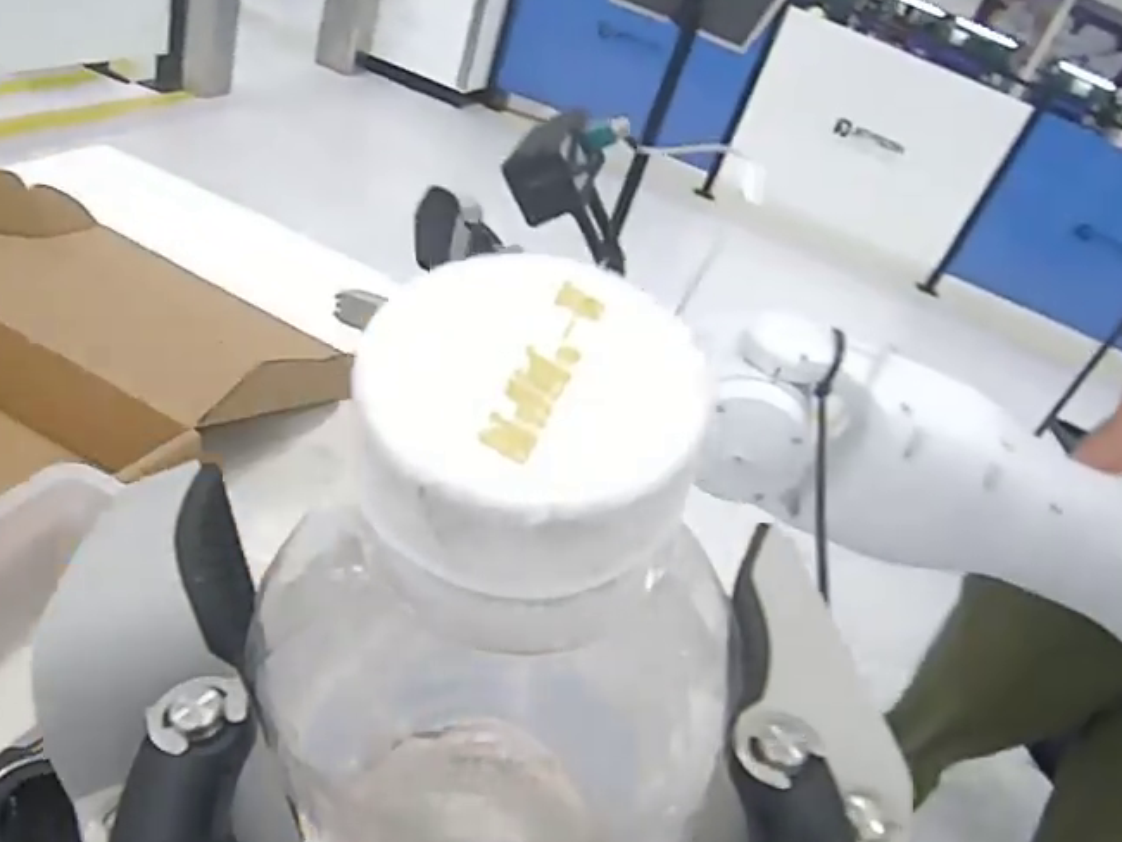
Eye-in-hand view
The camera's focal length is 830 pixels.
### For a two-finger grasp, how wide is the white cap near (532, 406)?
33 mm

